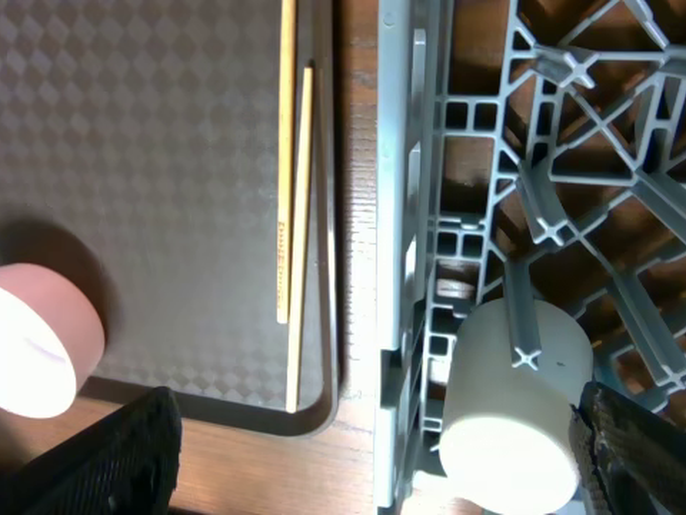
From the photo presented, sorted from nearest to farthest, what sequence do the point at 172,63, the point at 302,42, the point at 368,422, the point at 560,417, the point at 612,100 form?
the point at 560,417, the point at 612,100, the point at 302,42, the point at 172,63, the point at 368,422

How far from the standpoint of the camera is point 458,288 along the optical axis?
272 mm

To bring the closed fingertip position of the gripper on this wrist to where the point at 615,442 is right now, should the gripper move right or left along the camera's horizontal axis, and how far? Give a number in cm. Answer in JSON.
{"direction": "right", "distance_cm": 4.3}

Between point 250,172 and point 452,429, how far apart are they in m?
0.180

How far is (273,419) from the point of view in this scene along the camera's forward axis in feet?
1.170

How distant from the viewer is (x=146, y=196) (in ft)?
1.003

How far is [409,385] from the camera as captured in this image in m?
0.237

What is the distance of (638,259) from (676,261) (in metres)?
0.023

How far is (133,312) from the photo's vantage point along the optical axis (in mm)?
353

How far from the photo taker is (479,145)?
234 mm

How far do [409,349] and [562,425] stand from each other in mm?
74

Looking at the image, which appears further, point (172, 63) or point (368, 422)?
point (368, 422)

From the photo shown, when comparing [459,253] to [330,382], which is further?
[330,382]

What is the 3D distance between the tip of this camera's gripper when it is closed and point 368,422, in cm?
26.4

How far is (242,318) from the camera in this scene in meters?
0.327

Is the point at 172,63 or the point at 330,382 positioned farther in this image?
the point at 330,382

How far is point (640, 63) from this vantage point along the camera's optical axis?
0.647 feet

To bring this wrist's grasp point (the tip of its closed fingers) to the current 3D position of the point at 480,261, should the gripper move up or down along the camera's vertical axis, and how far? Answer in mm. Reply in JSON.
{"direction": "up", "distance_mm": 32}

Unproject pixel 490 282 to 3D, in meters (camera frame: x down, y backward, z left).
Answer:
(0.014, -0.253, -0.082)

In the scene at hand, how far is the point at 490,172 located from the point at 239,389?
0.245 metres

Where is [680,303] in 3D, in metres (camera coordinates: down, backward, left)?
(0.025, -0.237, -0.181)

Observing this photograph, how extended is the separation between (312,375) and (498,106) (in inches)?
8.55

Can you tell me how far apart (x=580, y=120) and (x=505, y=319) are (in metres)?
0.100

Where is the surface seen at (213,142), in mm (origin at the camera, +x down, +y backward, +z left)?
(-68, -276, 75)

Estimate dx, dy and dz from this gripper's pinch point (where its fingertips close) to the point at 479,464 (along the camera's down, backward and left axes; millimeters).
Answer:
(54, -100, -53)

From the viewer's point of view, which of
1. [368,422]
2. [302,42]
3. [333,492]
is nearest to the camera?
[302,42]

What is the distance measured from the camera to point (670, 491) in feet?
0.212
